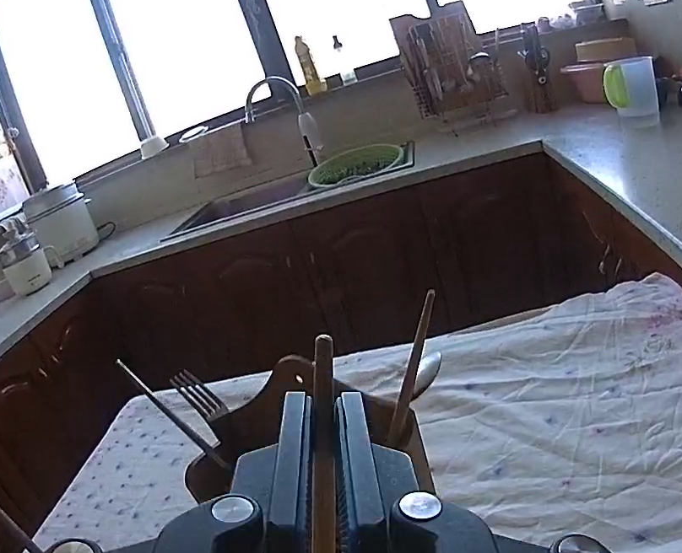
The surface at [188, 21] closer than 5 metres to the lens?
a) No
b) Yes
b
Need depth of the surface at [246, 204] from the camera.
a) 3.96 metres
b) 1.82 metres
b
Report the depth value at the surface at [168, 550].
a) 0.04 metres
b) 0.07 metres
b
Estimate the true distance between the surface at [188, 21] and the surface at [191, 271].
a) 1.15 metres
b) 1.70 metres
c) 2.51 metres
a
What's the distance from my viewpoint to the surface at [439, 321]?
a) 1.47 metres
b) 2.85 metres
a
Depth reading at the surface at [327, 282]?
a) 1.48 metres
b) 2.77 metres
a
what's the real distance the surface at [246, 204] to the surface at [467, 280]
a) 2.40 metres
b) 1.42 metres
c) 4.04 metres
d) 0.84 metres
d
